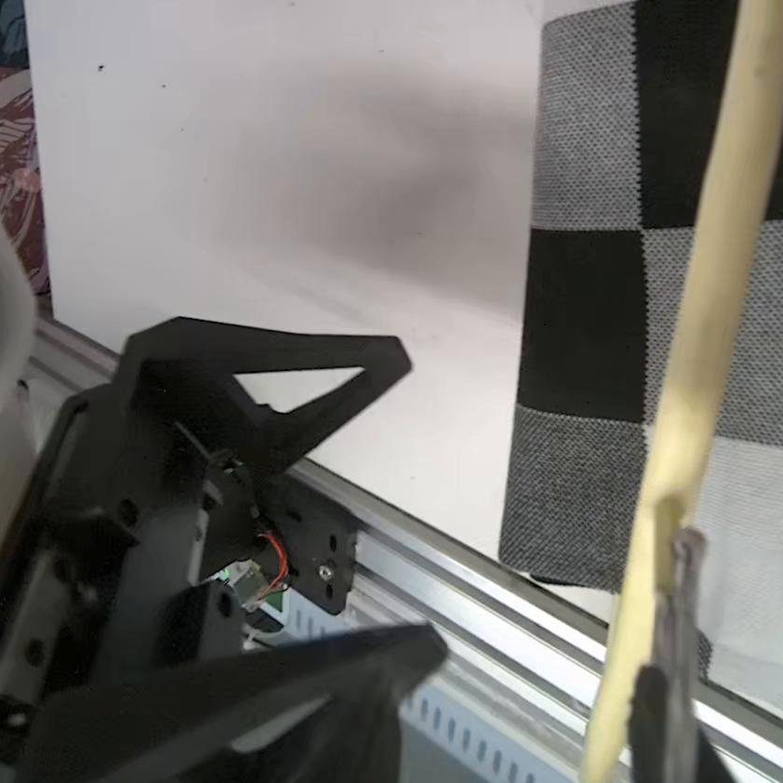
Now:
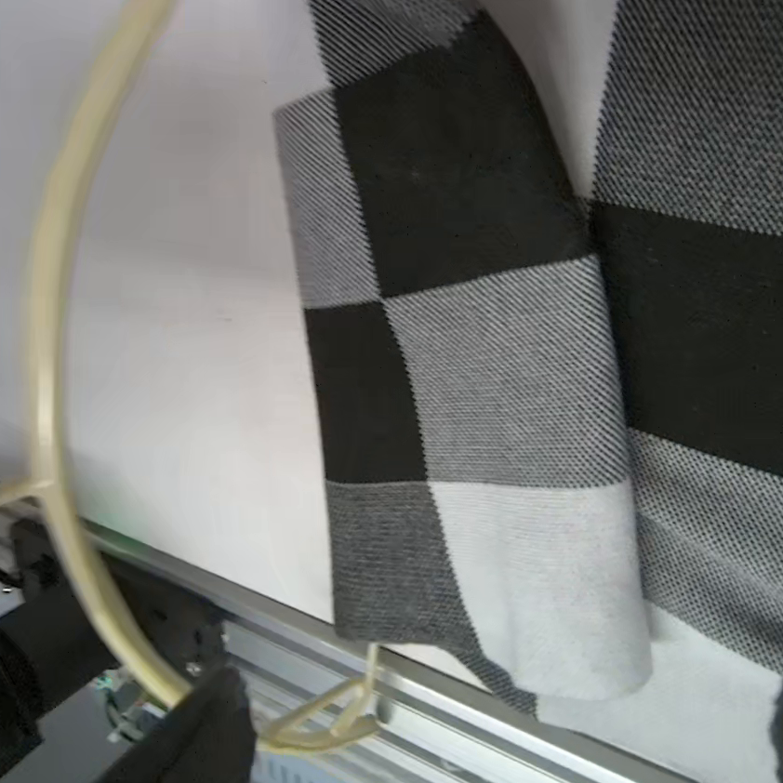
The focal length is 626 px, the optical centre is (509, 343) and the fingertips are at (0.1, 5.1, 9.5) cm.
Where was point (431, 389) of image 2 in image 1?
[670, 330]
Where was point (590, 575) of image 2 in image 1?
out of view
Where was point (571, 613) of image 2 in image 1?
out of view
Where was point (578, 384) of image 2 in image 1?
out of view
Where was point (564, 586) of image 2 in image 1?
out of view
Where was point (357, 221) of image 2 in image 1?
[632, 145]
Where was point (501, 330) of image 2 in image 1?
[772, 279]
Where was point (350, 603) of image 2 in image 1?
[525, 532]
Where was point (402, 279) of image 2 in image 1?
[669, 212]
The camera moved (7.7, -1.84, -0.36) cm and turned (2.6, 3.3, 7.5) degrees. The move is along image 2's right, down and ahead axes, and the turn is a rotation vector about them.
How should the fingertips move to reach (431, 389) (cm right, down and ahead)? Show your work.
Match in image 1: (670, 330)
Lens distortion: small
Corrected for the turn = (670, 330) rotated by (-2.6, -3.3, -7.5) degrees = (631, 340)
Shift in x = 631 - 431 = 200 px
Pixels from centre = 631 - 509 = 122 px
Depth = (focal length × move right - pixels from centre × move ahead) / shift = (626 × 7.7 - 122 × (-0.36)) / 200 = (4820.2 - (-43.92)) / 200 = 4864.12 / 200 = 24.3 cm
Right of the camera ≈ -3.0 cm
Down from the camera ≈ 1.6 cm
Offset = (right, down, depth) - fingertips = (-3.0, 1.6, 24.3) - (0.1, 5.1, 9.5) = (-3.1, -3.5, 14.8) cm
Would closing now pinch that exact spot? no
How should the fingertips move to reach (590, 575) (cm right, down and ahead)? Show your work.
Match in image 1: out of view, so can't triangulate
Estimated depth ≈ 22.8 cm
Right of the camera ≈ 3.0 cm
Down from the camera ≈ 7.9 cm
Offset = (right, down, depth) - fingertips = (3.0, 7.9, 22.8) - (0.1, 5.1, 9.5) = (2.9, 2.8, 13.3) cm
Would closing now pinch that exact spot? no
